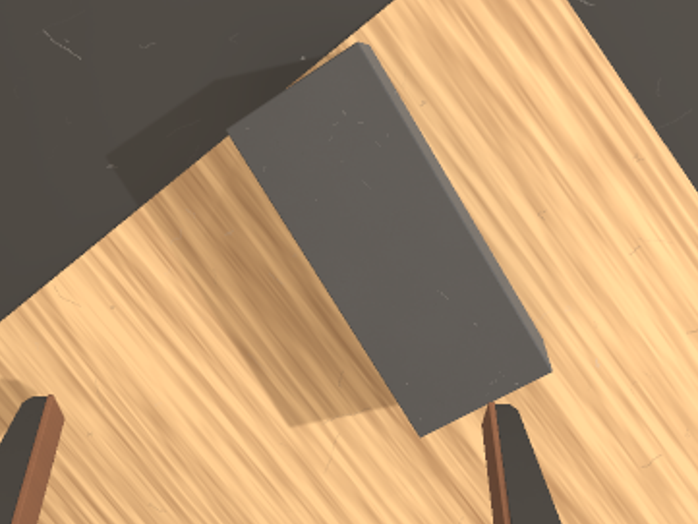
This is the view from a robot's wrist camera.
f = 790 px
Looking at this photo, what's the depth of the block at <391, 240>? 19.1 centimetres.
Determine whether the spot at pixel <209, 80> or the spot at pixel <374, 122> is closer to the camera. The spot at pixel <374, 122>.
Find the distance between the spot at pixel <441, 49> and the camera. 20.4 centimetres.
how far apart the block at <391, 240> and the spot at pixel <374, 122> 2.8 centimetres.
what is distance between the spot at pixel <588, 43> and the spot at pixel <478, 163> 4.0 centimetres.
